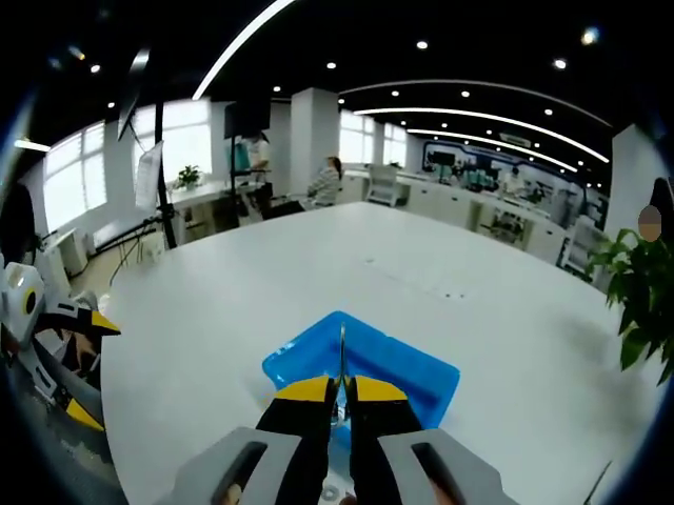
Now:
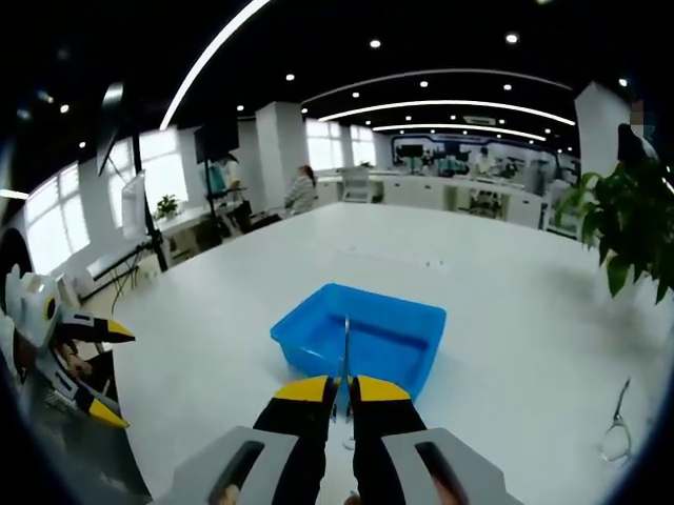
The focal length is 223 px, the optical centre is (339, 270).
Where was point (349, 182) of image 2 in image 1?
[375, 180]
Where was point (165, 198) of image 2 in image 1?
[188, 168]
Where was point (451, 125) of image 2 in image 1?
[486, 140]
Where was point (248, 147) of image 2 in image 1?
[279, 129]
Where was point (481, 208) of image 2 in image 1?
[503, 229]
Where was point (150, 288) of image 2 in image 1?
[152, 267]
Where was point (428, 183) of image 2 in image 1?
[455, 195]
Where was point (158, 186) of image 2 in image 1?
[182, 155]
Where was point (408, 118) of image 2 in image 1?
[444, 125]
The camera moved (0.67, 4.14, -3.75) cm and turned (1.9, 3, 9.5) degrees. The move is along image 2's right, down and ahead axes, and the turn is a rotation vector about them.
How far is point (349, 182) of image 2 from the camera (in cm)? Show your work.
In image 1: (375, 180)
Lens distortion: small
Without the rotation = (375, 180) rotated by (-1.9, -3, -9.5) degrees = (348, 185)
Shift in y = 185 - 182 = 3 px, too small to triangulate
Depth ≈ 292.2 cm
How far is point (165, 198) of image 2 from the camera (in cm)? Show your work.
In image 1: (188, 168)
Lens distortion: too large to triangulate
Depth ≈ 216.6 cm
